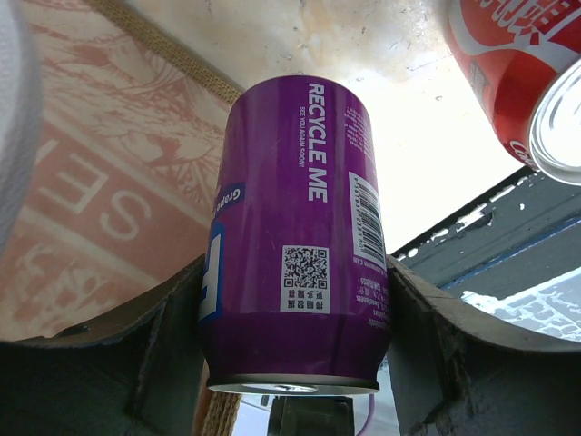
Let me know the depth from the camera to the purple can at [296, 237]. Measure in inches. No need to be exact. Its depth is about 4 inches.
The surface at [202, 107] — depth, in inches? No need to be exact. 8 inches.
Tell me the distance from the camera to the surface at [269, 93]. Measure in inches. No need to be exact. That's 5 inches.
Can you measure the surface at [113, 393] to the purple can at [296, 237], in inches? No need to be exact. I get 2 inches.
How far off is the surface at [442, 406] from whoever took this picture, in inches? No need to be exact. That's 3 inches.
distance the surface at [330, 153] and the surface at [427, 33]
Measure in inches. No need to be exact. Around 5 inches.
